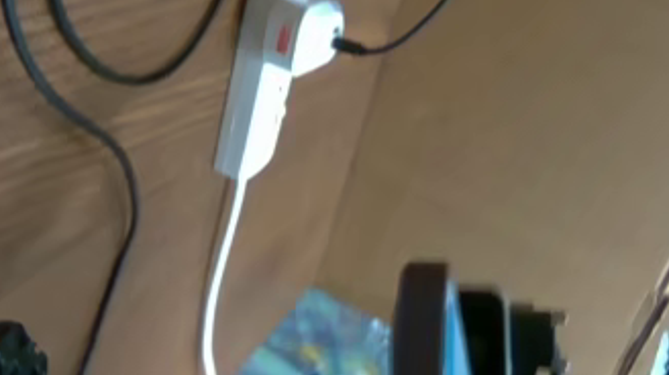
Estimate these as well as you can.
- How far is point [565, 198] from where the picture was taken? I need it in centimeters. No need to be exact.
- 82 cm
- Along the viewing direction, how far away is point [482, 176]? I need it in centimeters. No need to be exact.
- 85 cm
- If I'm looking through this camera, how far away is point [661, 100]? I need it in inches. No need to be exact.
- 29 in
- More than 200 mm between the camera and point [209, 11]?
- yes
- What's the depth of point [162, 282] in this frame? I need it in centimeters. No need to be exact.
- 51 cm
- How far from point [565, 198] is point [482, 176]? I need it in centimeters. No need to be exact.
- 11 cm
